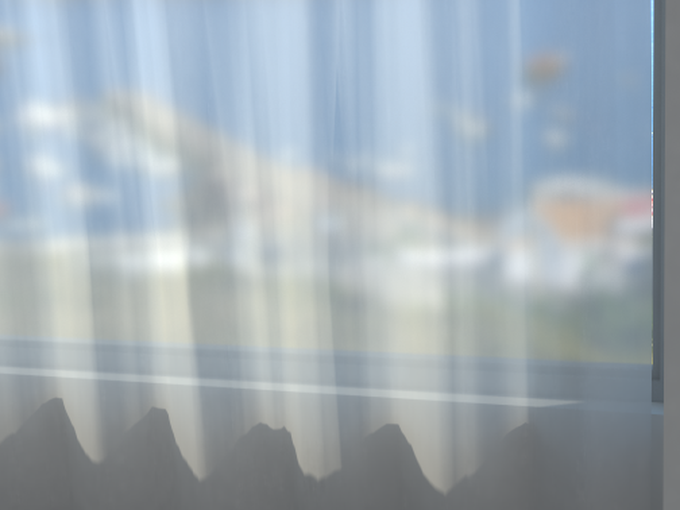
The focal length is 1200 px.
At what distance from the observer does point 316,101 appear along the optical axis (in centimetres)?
269

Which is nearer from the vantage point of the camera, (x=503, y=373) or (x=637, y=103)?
(x=637, y=103)

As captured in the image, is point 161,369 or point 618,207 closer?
point 618,207

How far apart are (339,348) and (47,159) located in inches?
36.6

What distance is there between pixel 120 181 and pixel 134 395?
0.55 meters

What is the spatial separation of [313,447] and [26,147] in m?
1.09

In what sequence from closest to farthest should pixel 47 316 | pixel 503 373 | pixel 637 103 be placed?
pixel 637 103
pixel 503 373
pixel 47 316

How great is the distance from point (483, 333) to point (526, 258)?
190mm

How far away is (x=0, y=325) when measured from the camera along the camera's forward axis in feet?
10.4

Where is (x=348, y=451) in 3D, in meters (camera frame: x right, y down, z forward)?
(0.02, 0.46, 2.79)

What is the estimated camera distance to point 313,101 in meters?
2.69

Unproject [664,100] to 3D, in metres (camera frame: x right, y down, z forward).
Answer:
(0.69, -0.33, 2.58)

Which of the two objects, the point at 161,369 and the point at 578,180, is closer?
the point at 578,180

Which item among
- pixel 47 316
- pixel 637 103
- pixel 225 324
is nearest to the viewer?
pixel 637 103

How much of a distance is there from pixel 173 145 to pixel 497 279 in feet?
2.73

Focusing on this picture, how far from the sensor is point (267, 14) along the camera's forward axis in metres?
2.77

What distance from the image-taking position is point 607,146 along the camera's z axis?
2441 millimetres

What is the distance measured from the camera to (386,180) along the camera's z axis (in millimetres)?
2716

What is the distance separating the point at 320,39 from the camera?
2679 millimetres

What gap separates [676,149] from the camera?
7.66 feet

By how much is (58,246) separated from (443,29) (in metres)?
1.18

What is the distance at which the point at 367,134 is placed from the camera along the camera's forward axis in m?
2.71

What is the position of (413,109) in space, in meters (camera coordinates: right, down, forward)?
(0.16, -0.31, 2.62)
